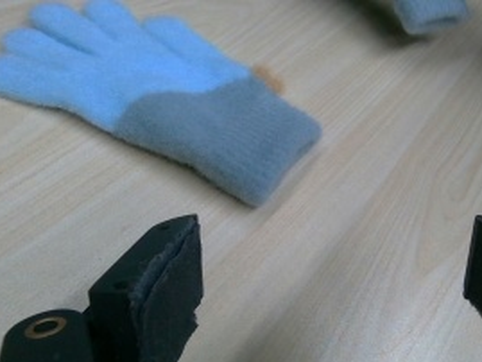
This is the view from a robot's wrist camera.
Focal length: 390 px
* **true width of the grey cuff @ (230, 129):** 6.2 centimeters
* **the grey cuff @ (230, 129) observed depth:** 15.9 centimeters
